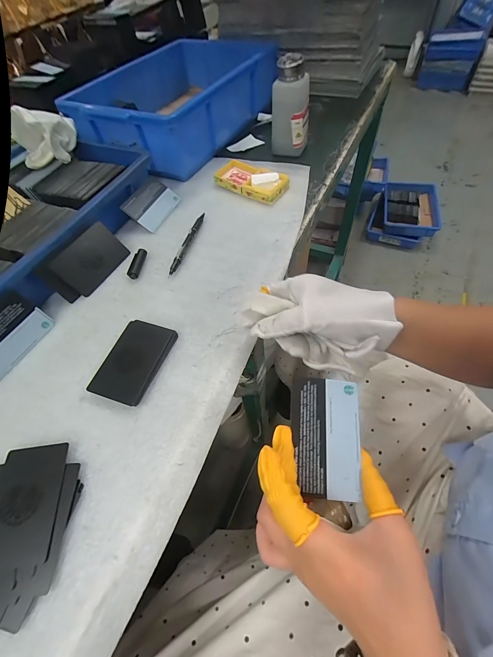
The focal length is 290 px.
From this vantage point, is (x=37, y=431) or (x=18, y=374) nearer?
(x=37, y=431)

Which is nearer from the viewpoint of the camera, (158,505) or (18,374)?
(158,505)

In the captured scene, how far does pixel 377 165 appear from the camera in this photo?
4.835 ft

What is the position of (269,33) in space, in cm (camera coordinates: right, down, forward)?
(4.4, -56.1, 55.4)

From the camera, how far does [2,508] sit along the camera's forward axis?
233mm

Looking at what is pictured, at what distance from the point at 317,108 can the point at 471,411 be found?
619 mm

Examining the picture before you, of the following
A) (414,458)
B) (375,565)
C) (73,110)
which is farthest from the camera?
(73,110)

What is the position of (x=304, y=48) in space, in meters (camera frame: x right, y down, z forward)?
(0.113, -0.543, 0.563)

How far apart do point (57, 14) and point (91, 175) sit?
0.489 m

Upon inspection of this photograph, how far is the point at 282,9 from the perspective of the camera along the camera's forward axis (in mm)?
501

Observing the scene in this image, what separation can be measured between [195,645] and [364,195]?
1.628m

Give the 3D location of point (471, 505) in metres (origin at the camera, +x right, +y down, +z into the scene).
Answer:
(0.169, 0.133, 0.219)

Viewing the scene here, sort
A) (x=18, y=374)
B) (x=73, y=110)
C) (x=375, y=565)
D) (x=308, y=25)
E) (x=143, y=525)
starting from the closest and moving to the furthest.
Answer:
(x=375, y=565) → (x=143, y=525) → (x=18, y=374) → (x=73, y=110) → (x=308, y=25)

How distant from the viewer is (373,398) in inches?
16.15

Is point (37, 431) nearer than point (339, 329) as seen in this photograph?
No

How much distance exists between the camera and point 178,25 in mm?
667

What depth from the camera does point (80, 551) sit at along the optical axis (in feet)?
0.724

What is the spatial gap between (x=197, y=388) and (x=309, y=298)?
138 millimetres

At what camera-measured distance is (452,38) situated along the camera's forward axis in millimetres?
1844

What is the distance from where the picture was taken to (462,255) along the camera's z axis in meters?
1.299

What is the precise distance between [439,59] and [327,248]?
5.965 ft

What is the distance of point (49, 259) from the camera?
0.329m

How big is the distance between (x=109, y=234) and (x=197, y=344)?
0.195 metres
